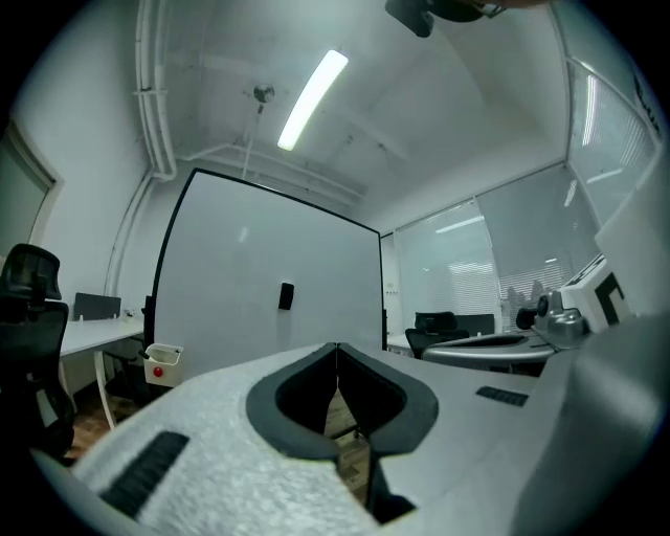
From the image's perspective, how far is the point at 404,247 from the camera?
2304 mm

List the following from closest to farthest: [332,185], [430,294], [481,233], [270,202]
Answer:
1. [270,202]
2. [481,233]
3. [430,294]
4. [332,185]

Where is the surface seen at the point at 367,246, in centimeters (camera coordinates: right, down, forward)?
(22.2, -14.1, 106.4)

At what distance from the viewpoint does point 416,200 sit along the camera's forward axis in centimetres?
221.7

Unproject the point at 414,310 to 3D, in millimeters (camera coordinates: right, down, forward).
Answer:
(1106, 614, 2053)

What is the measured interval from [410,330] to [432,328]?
221mm

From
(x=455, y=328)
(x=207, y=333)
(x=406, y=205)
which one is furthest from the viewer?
(x=406, y=205)

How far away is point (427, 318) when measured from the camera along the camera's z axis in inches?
41.49

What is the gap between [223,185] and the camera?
576 millimetres

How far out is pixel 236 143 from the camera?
6.268 feet

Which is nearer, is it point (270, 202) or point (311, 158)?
point (270, 202)

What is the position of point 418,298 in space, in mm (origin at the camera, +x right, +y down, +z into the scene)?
(1145, 443, 2023)

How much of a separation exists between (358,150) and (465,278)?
8.319ft

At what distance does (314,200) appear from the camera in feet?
10.412

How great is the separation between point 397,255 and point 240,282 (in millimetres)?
2275

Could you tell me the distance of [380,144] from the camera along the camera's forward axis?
2.194m

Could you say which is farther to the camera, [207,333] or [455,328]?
[455,328]

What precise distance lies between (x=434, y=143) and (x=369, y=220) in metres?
1.798

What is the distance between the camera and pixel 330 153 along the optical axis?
2.383 meters

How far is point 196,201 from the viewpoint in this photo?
49.9 centimetres

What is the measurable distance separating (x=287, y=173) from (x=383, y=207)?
1.923 m

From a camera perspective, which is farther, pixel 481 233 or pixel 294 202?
pixel 481 233

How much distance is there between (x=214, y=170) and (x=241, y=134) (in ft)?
2.569
